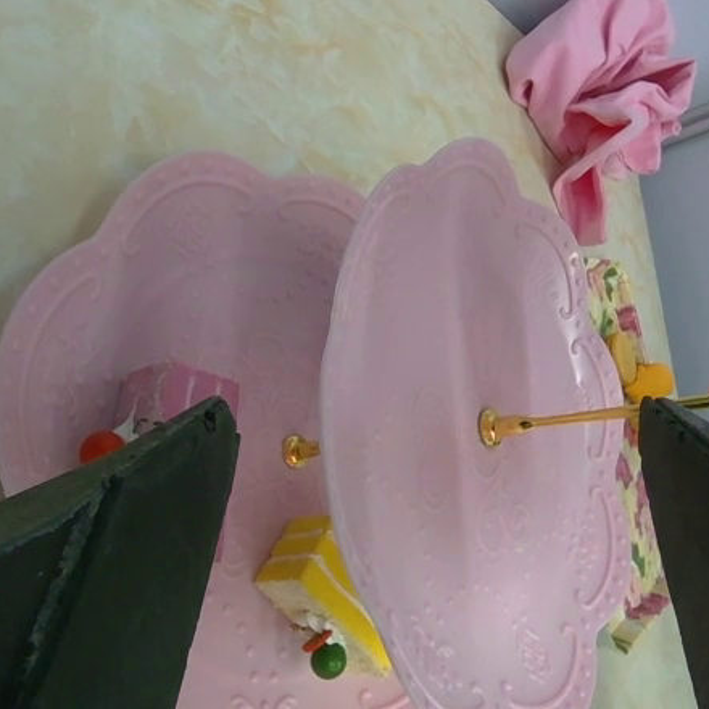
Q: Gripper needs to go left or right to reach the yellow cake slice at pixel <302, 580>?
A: Horizontally, the yellow cake slice at pixel <302, 580> is offset from the gripper to the left.
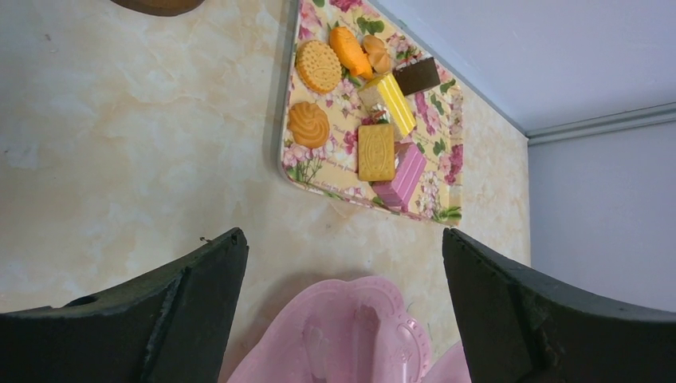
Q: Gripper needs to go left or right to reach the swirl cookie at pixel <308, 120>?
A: Horizontally, the swirl cookie at pixel <308, 120> is offset from the gripper to the left.
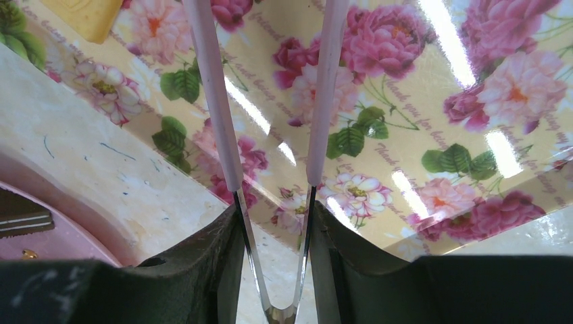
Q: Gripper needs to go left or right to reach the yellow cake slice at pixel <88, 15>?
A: Horizontally, the yellow cake slice at pixel <88, 15> is offset from the gripper to the left.
